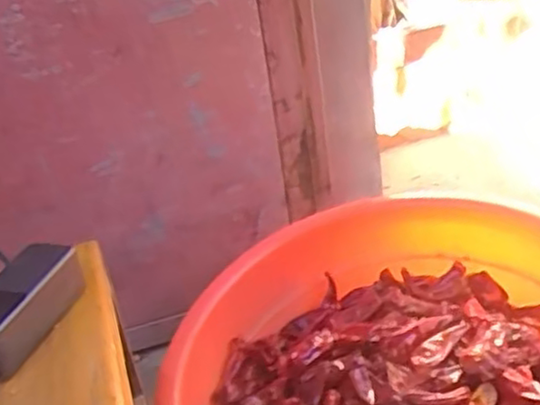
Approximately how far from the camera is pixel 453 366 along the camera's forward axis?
2.558 ft

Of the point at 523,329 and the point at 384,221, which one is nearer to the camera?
the point at 523,329

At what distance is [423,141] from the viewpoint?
4.980 feet

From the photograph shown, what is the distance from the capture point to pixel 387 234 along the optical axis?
1.01 m

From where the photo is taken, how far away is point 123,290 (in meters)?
1.10

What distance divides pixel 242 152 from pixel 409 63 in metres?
0.57

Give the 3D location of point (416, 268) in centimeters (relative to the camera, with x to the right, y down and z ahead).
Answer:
(22.0, 9.8, 101.4)

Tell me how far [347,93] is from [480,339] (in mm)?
573

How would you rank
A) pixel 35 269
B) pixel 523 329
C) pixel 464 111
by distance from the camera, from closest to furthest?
pixel 35 269
pixel 523 329
pixel 464 111

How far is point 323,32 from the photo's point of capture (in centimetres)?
112.6

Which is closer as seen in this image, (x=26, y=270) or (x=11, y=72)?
(x=26, y=270)

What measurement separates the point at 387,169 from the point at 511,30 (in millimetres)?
406

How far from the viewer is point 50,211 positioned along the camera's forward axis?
0.99 m

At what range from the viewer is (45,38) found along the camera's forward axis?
860mm

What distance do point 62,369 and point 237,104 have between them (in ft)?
1.73

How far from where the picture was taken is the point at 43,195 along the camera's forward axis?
0.98m

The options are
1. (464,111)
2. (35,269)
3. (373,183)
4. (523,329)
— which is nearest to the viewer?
(35,269)

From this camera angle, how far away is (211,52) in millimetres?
952

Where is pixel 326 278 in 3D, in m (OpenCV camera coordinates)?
(0.086, 0.114, 1.029)

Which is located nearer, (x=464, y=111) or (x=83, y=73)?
(x=83, y=73)

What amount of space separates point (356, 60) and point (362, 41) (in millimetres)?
36

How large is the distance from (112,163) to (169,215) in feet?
0.41

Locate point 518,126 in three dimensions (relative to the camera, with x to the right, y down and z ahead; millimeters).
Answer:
(587, -179, 1566)
